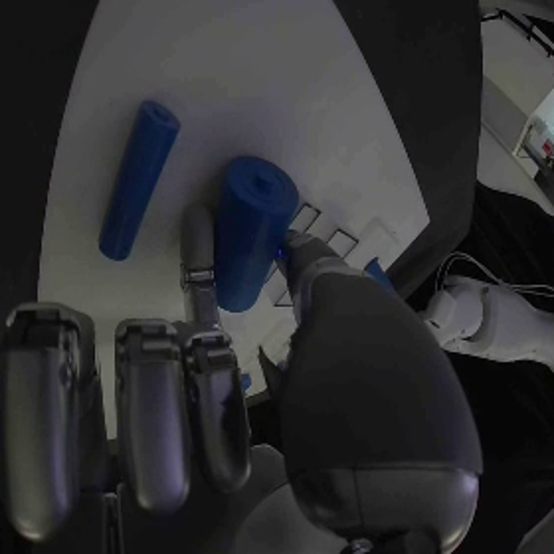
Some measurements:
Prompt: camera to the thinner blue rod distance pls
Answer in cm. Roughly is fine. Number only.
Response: 8

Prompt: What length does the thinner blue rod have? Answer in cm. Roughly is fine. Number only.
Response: 5

